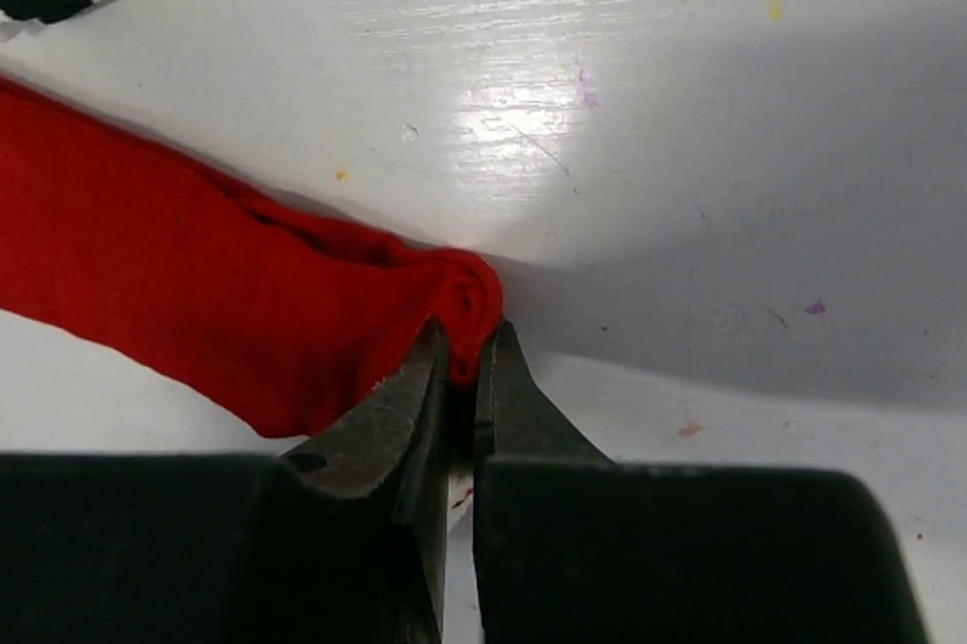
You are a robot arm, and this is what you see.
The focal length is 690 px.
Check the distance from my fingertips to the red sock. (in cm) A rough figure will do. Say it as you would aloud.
Twelve centimetres.

